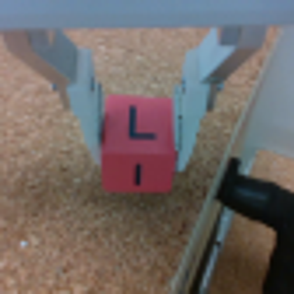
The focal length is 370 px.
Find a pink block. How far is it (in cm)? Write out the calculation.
Location: (138, 152)
Edge pixels: (103, 143), (173, 143)
Size in the image = 173 - 103 = 70 px
Physical size ~ 3.3 cm
Distance from the camera = focal length * physical size / size in the image = 370 * 3.3 / 70 = 17.4 cm
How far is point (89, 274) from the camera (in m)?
0.181
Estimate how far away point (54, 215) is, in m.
0.201
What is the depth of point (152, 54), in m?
0.281
